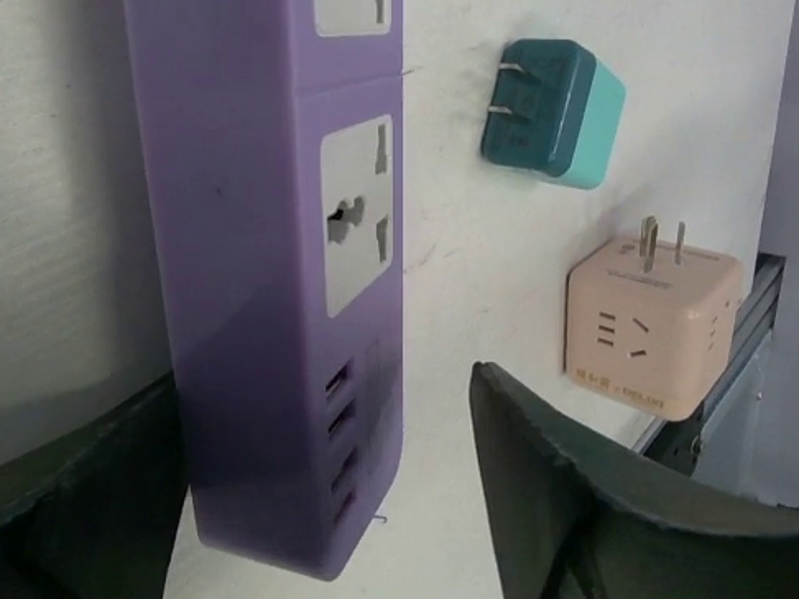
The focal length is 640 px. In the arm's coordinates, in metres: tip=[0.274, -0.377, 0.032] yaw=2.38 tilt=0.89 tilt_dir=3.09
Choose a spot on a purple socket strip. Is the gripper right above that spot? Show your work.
Purple socket strip: at (288, 387)
Spot straight below the gripper: (335, 371)
Offset right in the picture ≈ -0.028 m
Offset up in the picture ≈ 0.015 m (as if seen from straight overhead; perspective puts the point's pixel below the landing spot)
Picture right, in the arm's axes = (cos(yaw), sin(yaw)) = (cos(2.38), sin(2.38)) = (-0.724, 0.690)
Picture up, in the arm's axes = (-sin(yaw), cos(yaw)) = (-0.690, -0.724)
Move = offset right × picture right + offset up × picture up = -0.028 × (-0.724, 0.690) + 0.015 × (-0.690, -0.724) = (0.010, -0.030) m
Goal = tip + move = (0.274, -0.377) + (0.010, -0.030) = (0.284, -0.407) m
Distance to move = √(0.010² + (-0.030)²) = 0.032 m
Lined up (within 0.02 m)? 0.032 ≥ 0.02, so no
